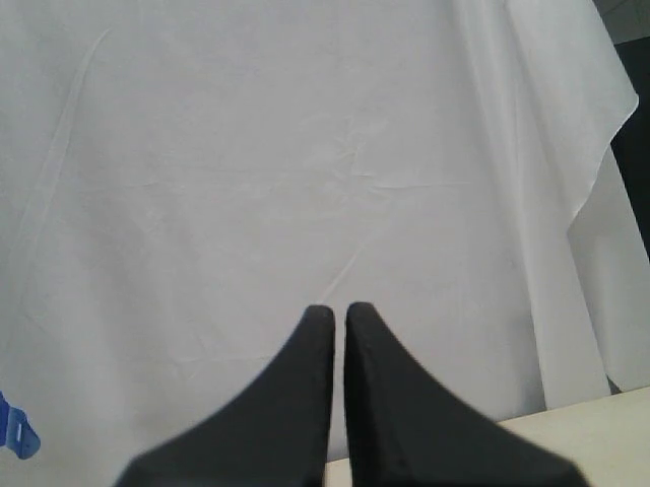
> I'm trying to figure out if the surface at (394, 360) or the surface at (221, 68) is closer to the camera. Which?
The surface at (394, 360) is the nearer one.
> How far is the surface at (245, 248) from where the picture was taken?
Maybe 726 mm.
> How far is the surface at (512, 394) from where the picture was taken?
Looks like 746 mm.
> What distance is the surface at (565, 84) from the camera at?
That's 682 mm.
